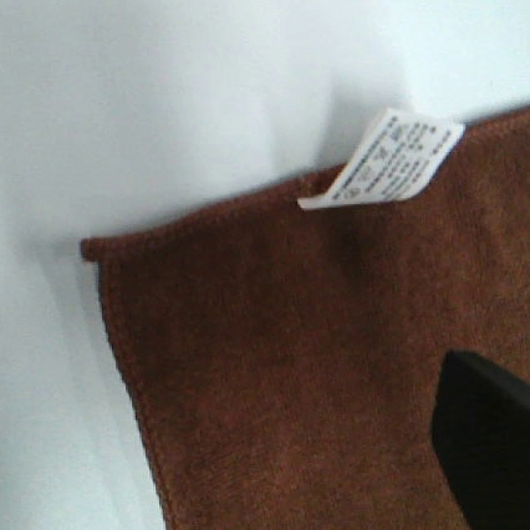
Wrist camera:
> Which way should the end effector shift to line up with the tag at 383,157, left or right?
Right
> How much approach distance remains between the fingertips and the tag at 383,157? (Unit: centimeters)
About 3.1 cm
